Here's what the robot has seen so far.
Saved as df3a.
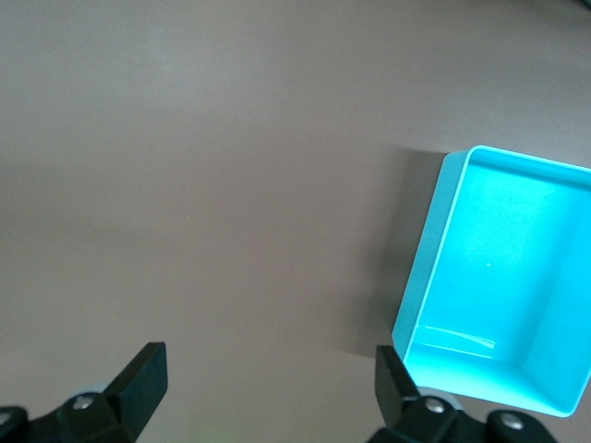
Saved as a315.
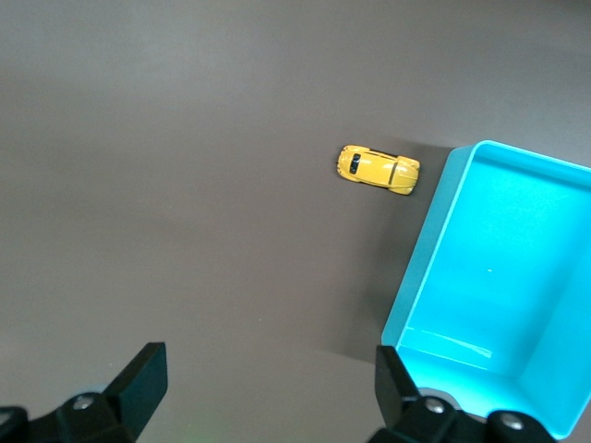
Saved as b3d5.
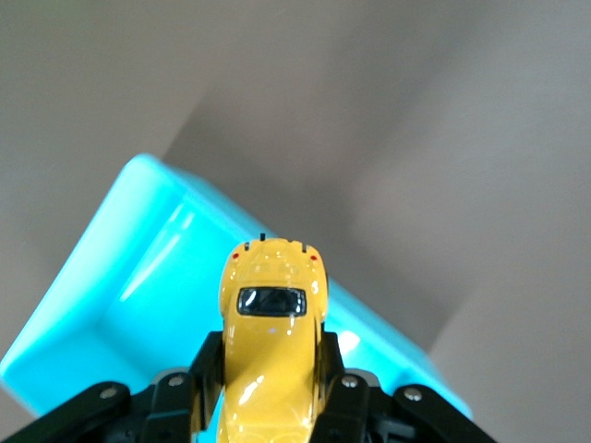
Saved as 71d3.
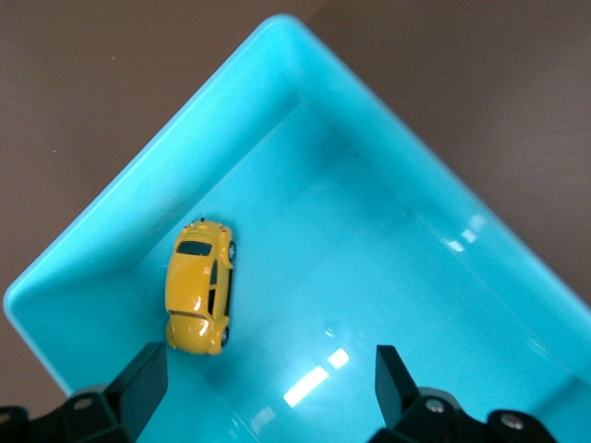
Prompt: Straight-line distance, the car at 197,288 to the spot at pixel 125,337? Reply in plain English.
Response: I'd say 62 mm.

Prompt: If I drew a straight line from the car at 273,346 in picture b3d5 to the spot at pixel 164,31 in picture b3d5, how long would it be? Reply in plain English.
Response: roughly 371 mm

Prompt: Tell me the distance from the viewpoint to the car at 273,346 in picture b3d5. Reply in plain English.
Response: The depth is 136 mm.

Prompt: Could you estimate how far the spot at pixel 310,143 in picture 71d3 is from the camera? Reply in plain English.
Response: Roughly 285 mm.

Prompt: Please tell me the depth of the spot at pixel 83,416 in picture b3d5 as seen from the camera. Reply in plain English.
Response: About 98 mm.

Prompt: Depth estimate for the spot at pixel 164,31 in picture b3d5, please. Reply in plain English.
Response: 376 mm.

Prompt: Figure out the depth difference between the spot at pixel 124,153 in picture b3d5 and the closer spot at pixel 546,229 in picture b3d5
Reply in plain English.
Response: 65 mm.

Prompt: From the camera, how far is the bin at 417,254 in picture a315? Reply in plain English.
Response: Approximately 466 mm.

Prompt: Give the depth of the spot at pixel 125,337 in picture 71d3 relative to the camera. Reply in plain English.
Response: Roughly 260 mm.

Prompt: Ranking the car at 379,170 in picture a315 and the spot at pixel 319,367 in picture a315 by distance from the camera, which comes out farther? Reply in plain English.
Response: The spot at pixel 319,367 in picture a315 is further.

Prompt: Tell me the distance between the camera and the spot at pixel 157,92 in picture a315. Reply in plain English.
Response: Depth: 489 mm.

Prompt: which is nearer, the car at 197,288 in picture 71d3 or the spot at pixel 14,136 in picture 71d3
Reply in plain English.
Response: The car at 197,288 in picture 71d3 is the nearer one.

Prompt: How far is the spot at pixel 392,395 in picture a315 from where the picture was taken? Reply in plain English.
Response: Approximately 119 mm.

